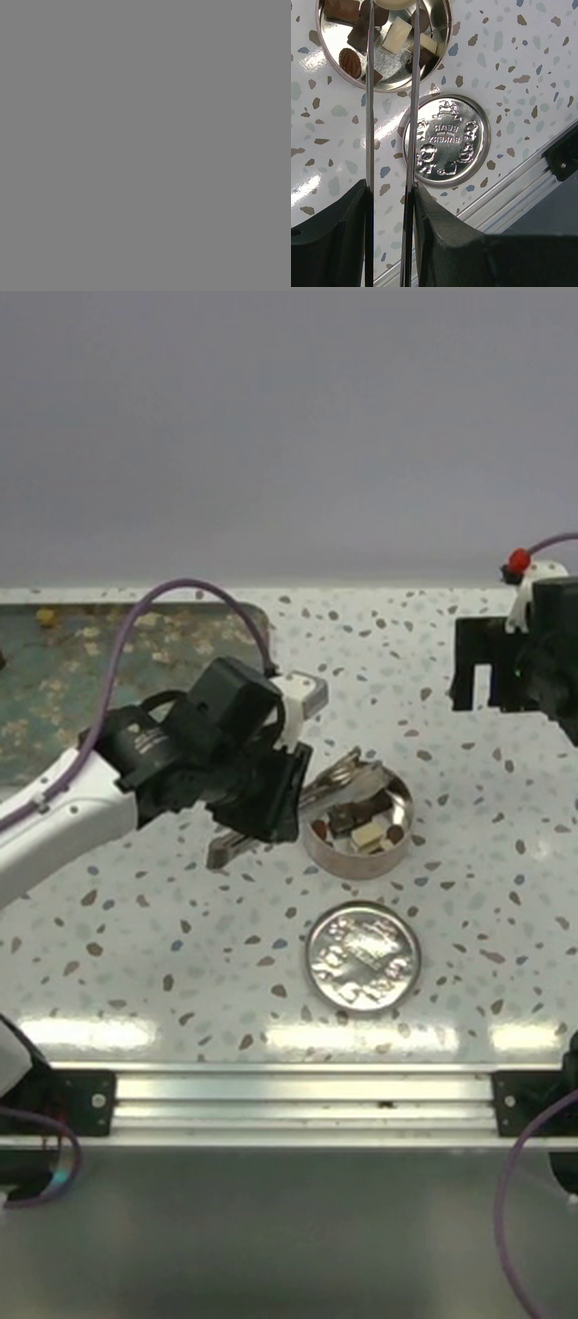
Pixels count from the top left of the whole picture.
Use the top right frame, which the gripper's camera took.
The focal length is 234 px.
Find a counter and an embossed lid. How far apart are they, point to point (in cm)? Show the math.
Counter: pixel (298, 150), depth ≈ 28.9 cm
Embossed lid: pixel (447, 140), depth ≈ 34.1 cm
Offset in the image plane ≈ 19.5 cm
Depth offset = 34.1 - 28.9 = 5.2 cm
Distance = √(offset in the image plane² + depth offset²) = √(19.5² + 5.2²) = 20.2 cm
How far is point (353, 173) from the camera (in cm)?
31.5
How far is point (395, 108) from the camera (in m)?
0.31
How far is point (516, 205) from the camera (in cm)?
40.7
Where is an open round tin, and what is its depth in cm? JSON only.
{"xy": [330, 59], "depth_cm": 23.7}
